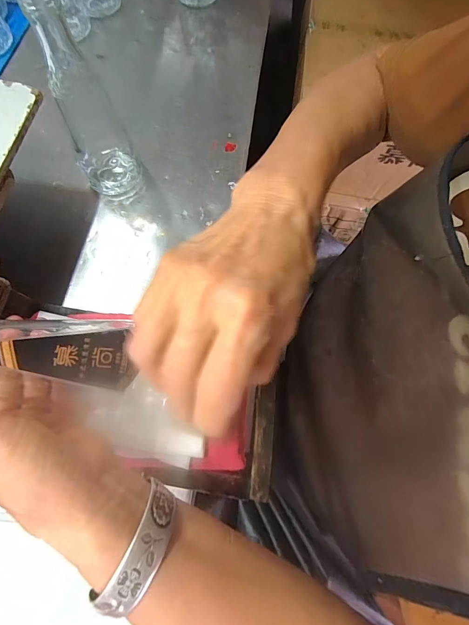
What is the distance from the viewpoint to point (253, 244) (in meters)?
0.177

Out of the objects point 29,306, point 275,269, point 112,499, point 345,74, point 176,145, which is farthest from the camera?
point 176,145

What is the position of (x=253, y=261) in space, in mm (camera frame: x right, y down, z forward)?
(8, -28, 170)

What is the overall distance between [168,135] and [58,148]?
0.448 ft

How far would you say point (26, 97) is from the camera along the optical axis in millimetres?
267

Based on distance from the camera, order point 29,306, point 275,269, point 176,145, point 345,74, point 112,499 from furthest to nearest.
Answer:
point 176,145 > point 29,306 > point 345,74 > point 112,499 > point 275,269

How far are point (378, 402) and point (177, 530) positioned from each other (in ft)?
0.439

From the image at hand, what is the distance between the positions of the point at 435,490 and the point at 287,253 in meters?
0.125

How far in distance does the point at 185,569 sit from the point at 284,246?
0.567 feet

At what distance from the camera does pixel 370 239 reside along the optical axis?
262mm

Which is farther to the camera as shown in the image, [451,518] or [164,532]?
[164,532]

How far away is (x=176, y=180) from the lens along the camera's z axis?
39.4cm

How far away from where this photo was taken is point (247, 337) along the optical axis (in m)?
0.159

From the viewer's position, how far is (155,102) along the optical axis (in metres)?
0.404

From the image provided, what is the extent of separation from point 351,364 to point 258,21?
54.1 cm

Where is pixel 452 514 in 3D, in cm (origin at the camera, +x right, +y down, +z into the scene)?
(9.0, 8.0, 18.1)

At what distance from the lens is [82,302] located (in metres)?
0.365

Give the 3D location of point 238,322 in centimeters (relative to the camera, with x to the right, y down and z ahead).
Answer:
(0.0, 0.1, 15.8)

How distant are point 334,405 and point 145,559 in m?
0.142

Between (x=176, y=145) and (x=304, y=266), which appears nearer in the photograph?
(x=304, y=266)

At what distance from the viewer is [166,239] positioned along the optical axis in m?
0.373

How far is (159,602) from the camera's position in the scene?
200 mm

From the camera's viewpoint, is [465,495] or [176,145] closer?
[465,495]
